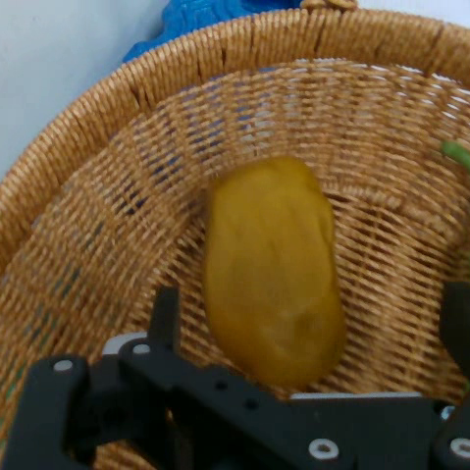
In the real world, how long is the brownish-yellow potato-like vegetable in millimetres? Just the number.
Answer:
90
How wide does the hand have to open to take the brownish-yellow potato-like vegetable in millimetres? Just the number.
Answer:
49
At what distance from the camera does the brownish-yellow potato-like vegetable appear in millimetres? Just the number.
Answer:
215
